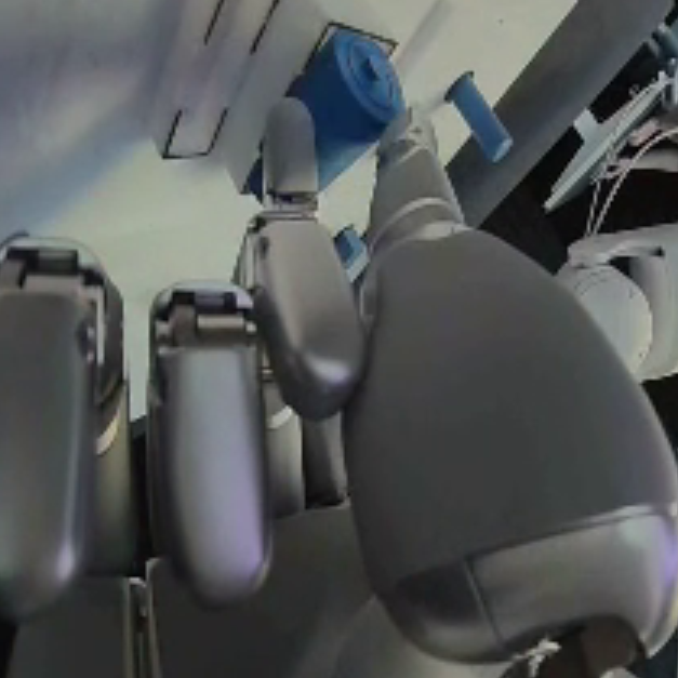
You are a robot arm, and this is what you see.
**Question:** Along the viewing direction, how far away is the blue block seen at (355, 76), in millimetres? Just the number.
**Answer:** 117

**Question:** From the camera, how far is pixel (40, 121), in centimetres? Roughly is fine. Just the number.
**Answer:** 10

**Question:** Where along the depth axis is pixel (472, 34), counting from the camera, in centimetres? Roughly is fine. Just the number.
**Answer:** 20

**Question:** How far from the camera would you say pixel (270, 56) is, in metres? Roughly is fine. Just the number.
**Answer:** 0.12

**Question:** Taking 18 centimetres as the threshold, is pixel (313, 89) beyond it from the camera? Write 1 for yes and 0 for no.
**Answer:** 0

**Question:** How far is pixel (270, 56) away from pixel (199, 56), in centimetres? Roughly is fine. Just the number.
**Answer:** 2

